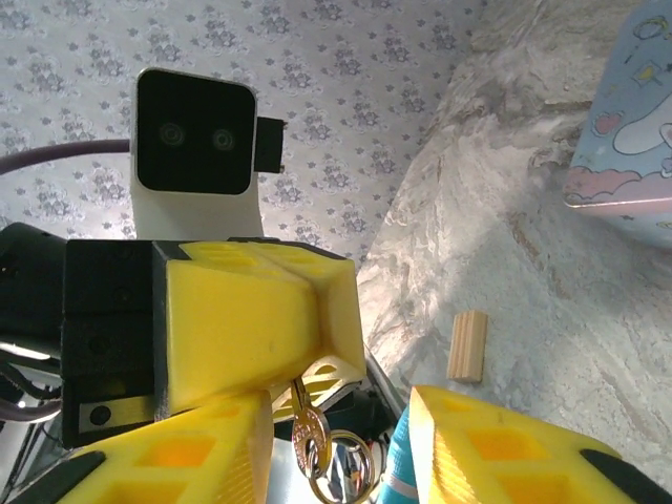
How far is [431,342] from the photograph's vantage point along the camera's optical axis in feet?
1.396

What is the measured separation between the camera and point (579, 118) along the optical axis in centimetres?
35.6

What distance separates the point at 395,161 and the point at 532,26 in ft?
0.890

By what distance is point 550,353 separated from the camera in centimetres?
28.8

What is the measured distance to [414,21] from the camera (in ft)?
2.143

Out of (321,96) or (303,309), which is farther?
(321,96)

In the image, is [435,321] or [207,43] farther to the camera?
[207,43]

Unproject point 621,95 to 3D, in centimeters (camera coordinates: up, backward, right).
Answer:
(8.5, -22.2, 15.5)

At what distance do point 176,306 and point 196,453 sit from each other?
0.097ft

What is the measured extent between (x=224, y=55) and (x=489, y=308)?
53.2 cm

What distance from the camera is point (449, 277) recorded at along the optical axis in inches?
17.43

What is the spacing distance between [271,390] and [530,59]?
0.514 meters

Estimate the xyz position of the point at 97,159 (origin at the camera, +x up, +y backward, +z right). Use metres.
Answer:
(0.143, -0.629, -0.373)

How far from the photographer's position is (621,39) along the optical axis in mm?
238

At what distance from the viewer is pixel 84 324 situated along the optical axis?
123mm

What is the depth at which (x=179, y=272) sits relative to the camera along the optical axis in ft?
0.283

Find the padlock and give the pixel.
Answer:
(311, 436)

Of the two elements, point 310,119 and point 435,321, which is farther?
point 310,119
